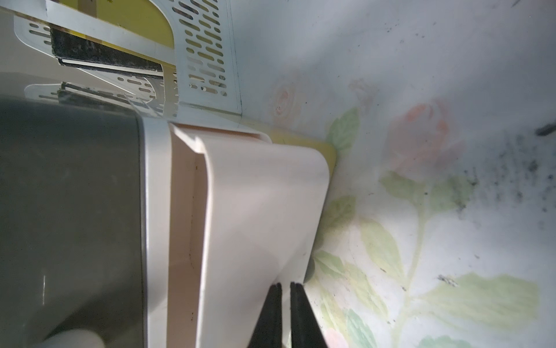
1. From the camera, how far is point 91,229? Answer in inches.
The depth is 3.2 inches.
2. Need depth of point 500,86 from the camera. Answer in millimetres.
About 104 millimetres.
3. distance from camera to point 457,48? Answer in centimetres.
That's 11.6 centimetres.
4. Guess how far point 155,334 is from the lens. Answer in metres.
Roughly 0.118 metres from the viewpoint.
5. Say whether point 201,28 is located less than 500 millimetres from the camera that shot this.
Yes.
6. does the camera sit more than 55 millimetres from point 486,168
Yes.
